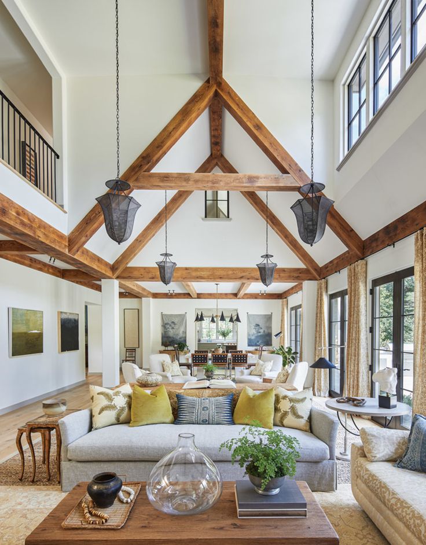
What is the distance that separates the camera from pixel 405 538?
229 cm

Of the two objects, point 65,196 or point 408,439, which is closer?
point 408,439

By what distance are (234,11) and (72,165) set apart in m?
2.98

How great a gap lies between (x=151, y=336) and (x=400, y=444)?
1138cm

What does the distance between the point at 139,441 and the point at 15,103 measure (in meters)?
5.99

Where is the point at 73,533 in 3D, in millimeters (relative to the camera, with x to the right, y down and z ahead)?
(-729, 1369, 2092)

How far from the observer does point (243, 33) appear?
16.6 feet

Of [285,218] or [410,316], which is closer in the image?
[410,316]

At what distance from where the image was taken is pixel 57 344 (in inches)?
355

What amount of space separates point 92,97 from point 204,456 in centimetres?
522

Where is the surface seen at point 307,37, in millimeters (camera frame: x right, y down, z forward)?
(1217, -3019, 5137)

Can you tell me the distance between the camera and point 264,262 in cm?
904

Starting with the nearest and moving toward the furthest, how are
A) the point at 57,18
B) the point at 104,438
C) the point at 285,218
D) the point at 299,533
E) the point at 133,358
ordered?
the point at 299,533 < the point at 104,438 < the point at 57,18 < the point at 285,218 < the point at 133,358

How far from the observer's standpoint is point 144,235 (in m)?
8.55

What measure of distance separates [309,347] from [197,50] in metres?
6.43

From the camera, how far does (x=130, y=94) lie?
5770mm

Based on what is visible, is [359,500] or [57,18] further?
[57,18]

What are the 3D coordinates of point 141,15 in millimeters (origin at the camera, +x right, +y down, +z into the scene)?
(-841, -3025, 4695)

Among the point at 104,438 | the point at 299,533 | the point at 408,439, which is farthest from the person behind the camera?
the point at 104,438

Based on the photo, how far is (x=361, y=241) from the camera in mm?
6305

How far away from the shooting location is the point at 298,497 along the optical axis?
7.63 feet

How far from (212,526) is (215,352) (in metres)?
8.37

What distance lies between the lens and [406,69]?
12.4 feet
